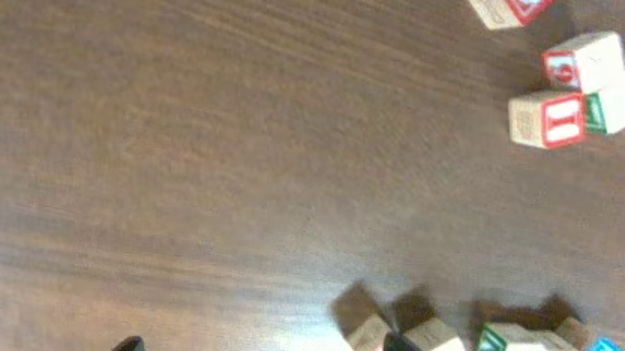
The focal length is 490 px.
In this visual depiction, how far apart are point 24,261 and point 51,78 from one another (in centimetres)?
11.0

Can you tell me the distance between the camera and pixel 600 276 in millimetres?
398

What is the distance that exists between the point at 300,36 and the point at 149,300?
18.9cm

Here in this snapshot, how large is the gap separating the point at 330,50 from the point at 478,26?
0.10 metres

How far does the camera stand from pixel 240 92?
0.29 m

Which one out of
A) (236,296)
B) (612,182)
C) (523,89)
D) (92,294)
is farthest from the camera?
(612,182)

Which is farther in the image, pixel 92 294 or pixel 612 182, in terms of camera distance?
pixel 612 182

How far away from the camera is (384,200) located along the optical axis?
1.088 ft

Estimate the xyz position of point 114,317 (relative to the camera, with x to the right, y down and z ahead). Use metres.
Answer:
(-0.126, 0.090, 0.296)

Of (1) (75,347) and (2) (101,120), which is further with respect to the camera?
(1) (75,347)

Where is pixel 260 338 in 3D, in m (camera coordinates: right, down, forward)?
(-0.036, 0.111, 0.327)

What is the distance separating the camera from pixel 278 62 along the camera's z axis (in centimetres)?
29.3

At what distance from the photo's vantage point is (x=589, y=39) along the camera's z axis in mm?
322

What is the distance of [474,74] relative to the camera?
1.084 ft

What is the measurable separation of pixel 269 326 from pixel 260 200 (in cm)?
8.9

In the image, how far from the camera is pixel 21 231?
10.65 inches

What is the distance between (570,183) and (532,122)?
0.08m

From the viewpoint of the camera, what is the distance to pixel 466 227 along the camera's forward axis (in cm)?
35.4

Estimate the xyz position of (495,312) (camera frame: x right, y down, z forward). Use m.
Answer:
(0.137, 0.104, 0.378)

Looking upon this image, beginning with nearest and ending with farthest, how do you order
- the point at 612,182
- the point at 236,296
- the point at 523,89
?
the point at 236,296, the point at 523,89, the point at 612,182

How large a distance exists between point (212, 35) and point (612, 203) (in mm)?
319

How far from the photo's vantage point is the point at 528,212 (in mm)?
366

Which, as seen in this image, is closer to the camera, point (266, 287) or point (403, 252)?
point (266, 287)
